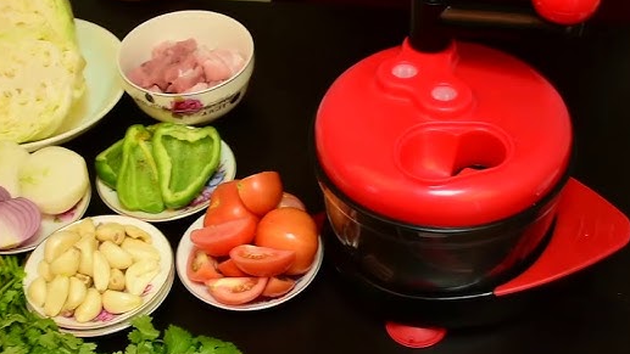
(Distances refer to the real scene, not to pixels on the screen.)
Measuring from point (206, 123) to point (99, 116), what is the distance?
5.0 inches

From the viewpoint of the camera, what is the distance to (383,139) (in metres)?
0.73

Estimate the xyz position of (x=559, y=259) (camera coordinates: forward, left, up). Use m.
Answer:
(0.78, -0.23, -0.08)

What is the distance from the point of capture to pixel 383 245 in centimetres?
75

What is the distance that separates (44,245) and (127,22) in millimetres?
447

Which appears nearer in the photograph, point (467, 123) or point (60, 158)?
point (467, 123)

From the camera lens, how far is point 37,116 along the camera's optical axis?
972 millimetres

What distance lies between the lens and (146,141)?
0.94m

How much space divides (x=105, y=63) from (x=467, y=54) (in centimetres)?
53

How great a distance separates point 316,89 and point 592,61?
358 mm

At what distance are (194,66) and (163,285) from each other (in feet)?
1.00

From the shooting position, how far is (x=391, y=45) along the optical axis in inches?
43.7

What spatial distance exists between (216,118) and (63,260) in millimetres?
281

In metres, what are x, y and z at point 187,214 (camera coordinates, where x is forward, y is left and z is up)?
(0.91, 0.14, -0.04)

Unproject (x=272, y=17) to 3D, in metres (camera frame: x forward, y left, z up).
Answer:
(1.17, 0.06, 0.22)

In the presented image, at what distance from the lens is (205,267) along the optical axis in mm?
822

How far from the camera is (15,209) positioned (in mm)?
882

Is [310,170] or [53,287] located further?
[310,170]

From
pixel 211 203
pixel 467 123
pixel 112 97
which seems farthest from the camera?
pixel 112 97

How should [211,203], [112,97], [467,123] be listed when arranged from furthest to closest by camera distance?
[112,97]
[211,203]
[467,123]

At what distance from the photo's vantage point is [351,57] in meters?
1.10

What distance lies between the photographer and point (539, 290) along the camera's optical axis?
2.55 feet

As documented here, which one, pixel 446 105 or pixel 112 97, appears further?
pixel 112 97
